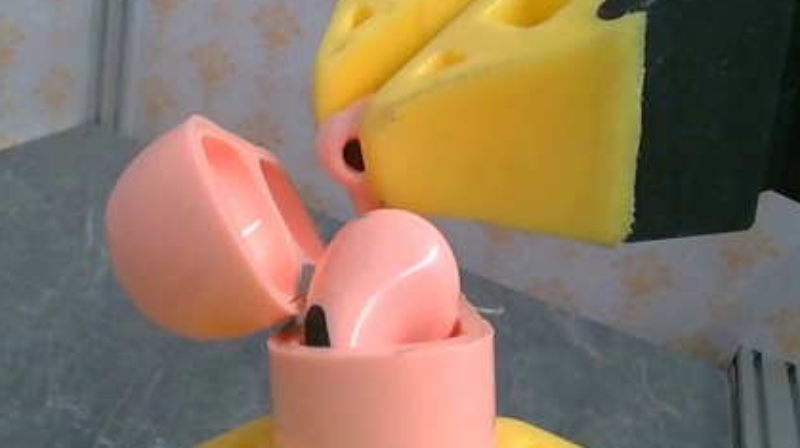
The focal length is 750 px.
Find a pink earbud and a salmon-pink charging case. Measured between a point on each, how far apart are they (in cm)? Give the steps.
Pink earbud: at (384, 285), depth ≈ 7.5 cm
Salmon-pink charging case: at (384, 412), depth ≈ 6.5 cm
Difference in the image plane ≈ 1.0 cm
Depth difference = 7.5 - 6.5 = 1.0 cm
Distance = √(difference in the image plane² + depth difference²) = √(1.0² + 1.0²) = 1.4 cm
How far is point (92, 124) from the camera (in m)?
0.837
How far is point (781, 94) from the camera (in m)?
0.127
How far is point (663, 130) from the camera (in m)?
0.101
